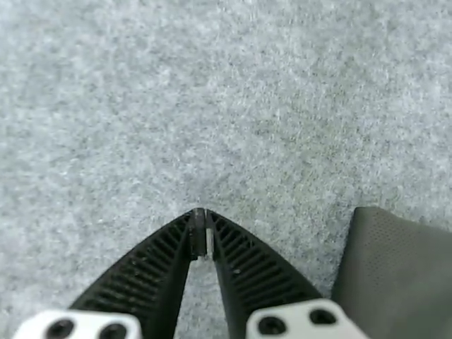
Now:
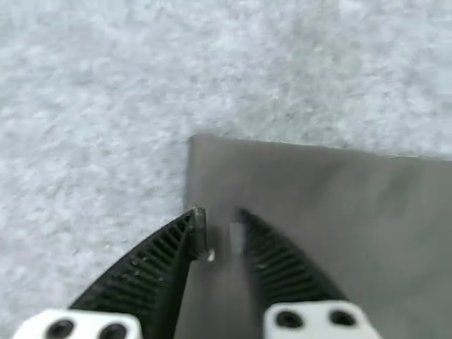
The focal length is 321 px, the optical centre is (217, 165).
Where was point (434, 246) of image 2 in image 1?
out of view
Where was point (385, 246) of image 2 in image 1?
out of view
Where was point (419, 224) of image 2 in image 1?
out of view
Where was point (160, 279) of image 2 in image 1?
on the gripper
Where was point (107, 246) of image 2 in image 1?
hidden
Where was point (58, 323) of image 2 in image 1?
on the gripper
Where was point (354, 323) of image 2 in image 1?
on the gripper
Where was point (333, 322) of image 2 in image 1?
on the gripper
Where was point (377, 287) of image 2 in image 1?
out of view
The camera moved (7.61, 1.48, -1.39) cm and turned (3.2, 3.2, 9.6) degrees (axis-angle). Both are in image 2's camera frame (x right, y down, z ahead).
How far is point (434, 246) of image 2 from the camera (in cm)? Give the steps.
Match in image 1: out of view, so can't triangulate
Depth ≈ 15.6 cm
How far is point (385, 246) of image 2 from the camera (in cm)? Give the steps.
Match in image 1: out of view, so can't triangulate
Depth ≈ 15.7 cm
